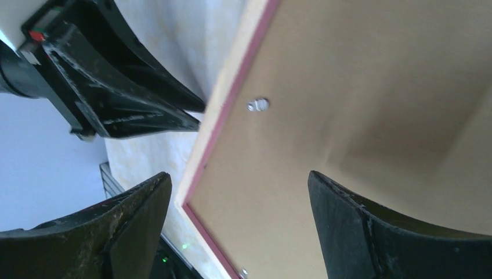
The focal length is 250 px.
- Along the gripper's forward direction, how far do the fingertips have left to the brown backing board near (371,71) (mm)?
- The brown backing board near (371,71) is 35 mm ahead.
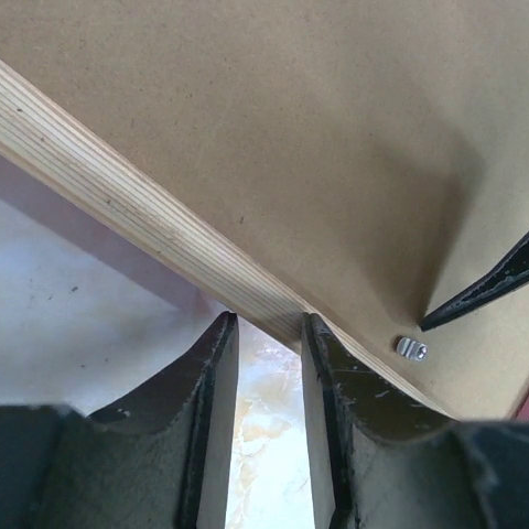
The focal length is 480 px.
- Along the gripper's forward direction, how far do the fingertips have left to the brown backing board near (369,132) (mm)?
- The brown backing board near (369,132) is 56 mm ahead.
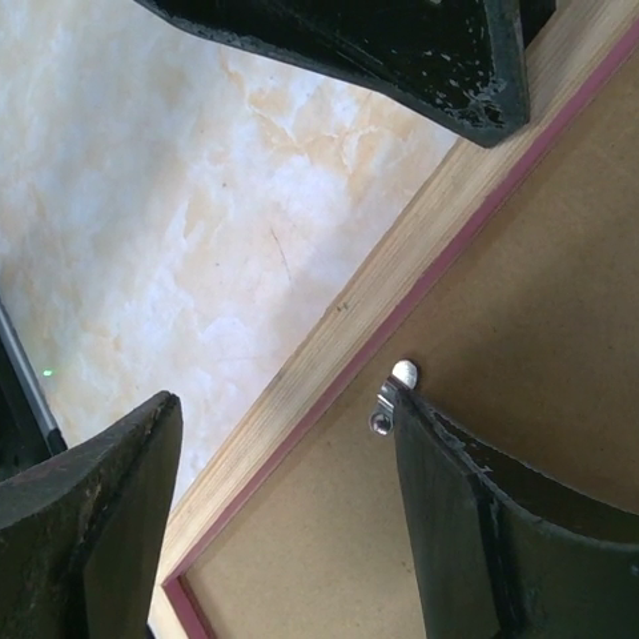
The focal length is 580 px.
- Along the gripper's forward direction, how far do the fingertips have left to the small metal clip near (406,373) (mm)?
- The small metal clip near (406,373) is 7 mm ahead.
